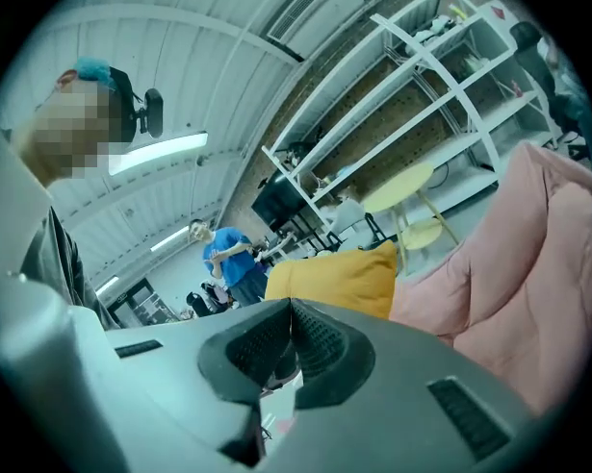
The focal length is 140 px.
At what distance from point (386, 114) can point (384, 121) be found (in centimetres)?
9.4

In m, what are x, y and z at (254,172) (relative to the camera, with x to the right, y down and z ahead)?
(-0.911, -1.409, 2.957)

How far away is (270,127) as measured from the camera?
7.277 ft

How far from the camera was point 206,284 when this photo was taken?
3017 millimetres

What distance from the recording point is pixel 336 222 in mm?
1732

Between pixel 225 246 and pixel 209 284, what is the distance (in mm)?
2366

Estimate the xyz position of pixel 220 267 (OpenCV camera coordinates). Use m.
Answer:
(-0.783, 0.335, 1.407)

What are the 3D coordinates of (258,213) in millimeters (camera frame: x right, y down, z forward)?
(-773, -464, 2906)

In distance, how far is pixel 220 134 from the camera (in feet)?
6.66

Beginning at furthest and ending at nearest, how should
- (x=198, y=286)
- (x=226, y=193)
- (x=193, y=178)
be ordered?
(x=198, y=286) > (x=226, y=193) > (x=193, y=178)

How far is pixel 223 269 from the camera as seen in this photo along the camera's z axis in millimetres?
1404

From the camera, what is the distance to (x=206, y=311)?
78.10 inches

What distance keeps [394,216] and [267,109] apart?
2531mm

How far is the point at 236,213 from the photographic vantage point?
413.9cm

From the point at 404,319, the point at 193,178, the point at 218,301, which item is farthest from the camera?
the point at 218,301

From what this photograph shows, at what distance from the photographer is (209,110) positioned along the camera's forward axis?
1255 mm

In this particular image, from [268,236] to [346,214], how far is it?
2112mm

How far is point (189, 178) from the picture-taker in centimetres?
237.5

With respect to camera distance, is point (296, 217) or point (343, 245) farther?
point (296, 217)

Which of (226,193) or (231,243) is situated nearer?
(231,243)

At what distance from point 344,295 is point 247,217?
13.146 ft

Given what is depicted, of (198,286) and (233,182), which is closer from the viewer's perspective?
(233,182)

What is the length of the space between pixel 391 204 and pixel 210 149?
291.9 centimetres
